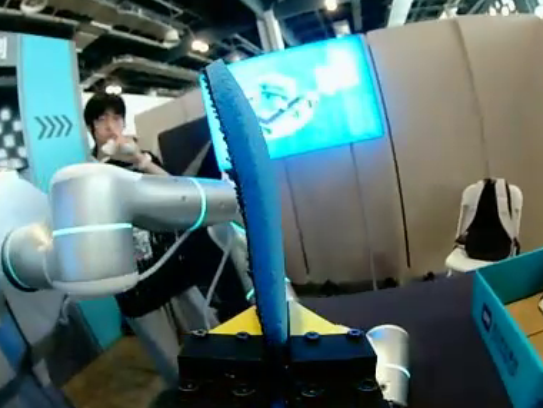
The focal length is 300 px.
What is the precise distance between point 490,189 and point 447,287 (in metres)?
1.027

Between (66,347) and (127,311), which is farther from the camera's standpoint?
(66,347)

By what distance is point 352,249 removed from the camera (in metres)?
2.147

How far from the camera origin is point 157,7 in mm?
4061

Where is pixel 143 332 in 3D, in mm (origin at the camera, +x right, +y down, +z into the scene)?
(-559, 565, 1146)

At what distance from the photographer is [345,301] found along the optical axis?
35.27 inches

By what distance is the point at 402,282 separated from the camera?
2.065 meters

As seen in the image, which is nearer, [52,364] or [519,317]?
[519,317]

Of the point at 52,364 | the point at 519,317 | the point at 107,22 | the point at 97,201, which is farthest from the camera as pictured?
the point at 107,22

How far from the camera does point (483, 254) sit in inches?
55.24

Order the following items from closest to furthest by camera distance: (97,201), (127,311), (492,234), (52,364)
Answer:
(97,201) < (127,311) < (492,234) < (52,364)

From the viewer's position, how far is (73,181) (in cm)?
33.2

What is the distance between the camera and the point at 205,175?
6.579ft

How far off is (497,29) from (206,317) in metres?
2.487

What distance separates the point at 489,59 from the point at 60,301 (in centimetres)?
238.0

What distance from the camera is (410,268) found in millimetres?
2019

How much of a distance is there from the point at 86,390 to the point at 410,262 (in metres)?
2.591

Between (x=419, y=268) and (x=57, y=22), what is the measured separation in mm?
5409

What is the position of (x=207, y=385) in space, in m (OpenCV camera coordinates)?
(-0.018, 0.052, 0.073)

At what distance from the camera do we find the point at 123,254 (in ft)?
1.207

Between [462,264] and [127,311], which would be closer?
[127,311]

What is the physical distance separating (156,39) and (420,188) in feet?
17.568

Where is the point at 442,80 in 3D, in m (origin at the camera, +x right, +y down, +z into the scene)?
(1.098, -0.783, 1.594)
